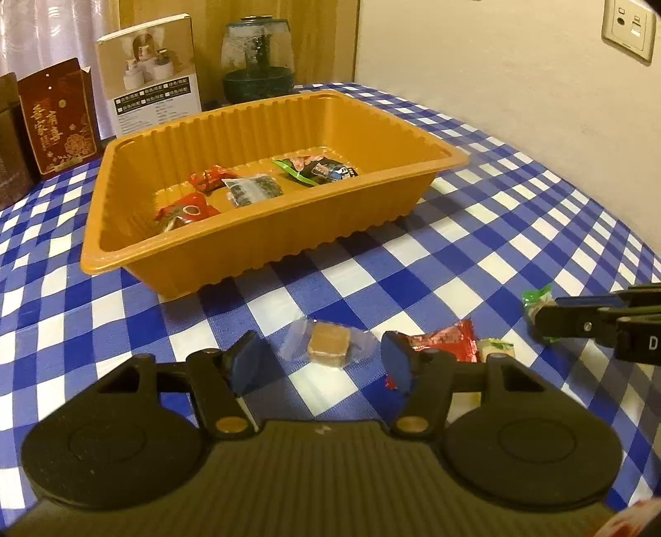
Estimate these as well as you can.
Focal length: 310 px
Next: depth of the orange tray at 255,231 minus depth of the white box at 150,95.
Approximately -15.6 cm
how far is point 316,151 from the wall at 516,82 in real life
Approximately 36.0 cm
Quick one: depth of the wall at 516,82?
Approximately 36.5 cm
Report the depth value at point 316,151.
Approximately 35.5 cm
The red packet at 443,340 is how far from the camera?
Approximately 16.1 cm
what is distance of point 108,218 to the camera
Approximately 16.1 cm
